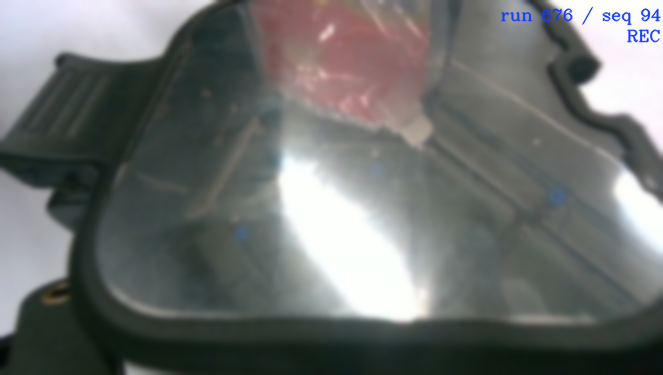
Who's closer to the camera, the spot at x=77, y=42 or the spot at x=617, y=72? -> Between the spot at x=77, y=42 and the spot at x=617, y=72, the lens is nearest to the spot at x=617, y=72.
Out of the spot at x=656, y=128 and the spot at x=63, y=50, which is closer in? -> Of the two, the spot at x=656, y=128 and the spot at x=63, y=50, the one nearest the camera is the spot at x=656, y=128.
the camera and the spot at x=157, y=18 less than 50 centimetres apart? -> Yes.
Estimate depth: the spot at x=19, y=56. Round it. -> The camera is separated from the spot at x=19, y=56 by 22 centimetres.
